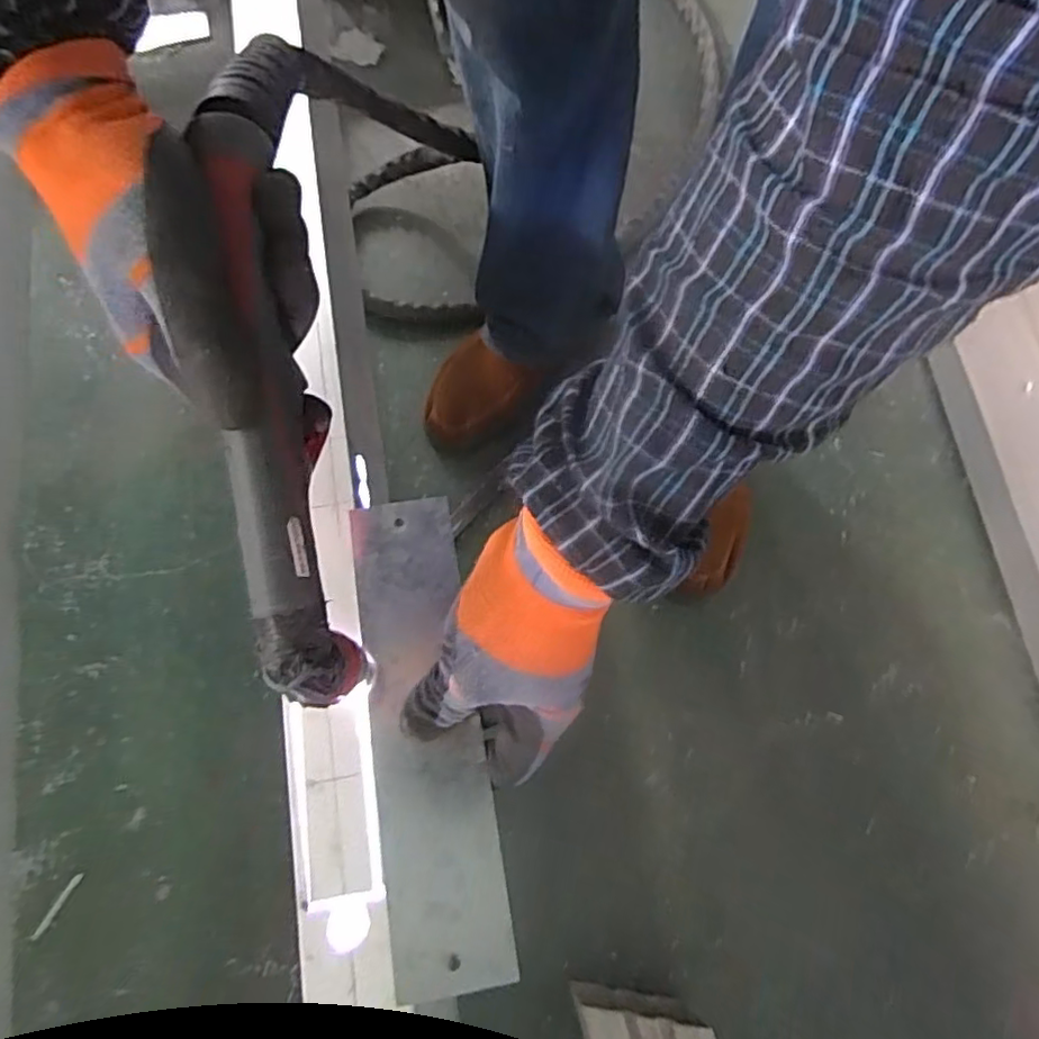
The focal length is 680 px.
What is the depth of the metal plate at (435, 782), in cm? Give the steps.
Endpoints: (390, 503), (461, 997)
Real size ≈ 26.3 cm
Size in pixels = √((461 − 390)² + (997 − 503)²) = 499 px
Distance from the camera = focal length × real size / size in pixels = 680 × 26.3 / 499 = 35.8 cm
